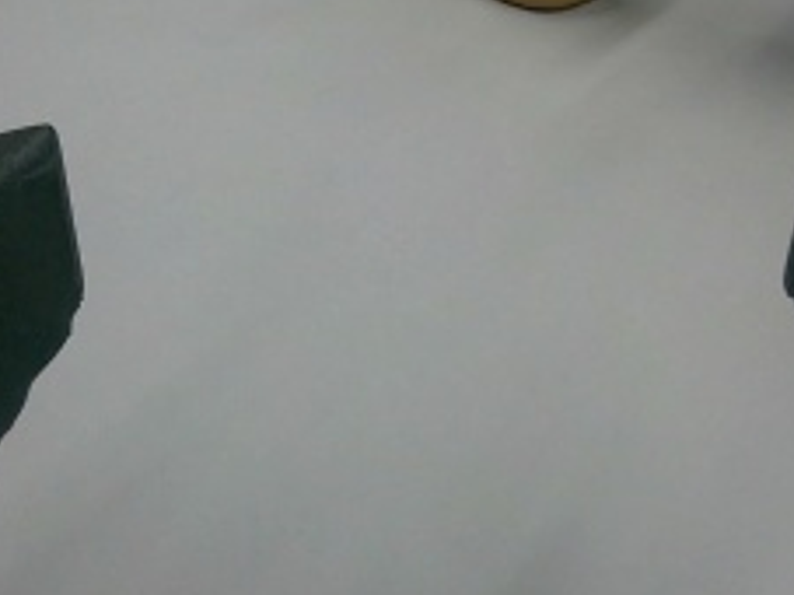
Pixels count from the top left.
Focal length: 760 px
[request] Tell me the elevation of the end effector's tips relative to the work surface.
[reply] Roughly 10.3 cm
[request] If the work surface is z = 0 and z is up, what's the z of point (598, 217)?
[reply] Roughly 0.0 cm
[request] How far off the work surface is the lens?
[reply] Roughly 16.2 cm
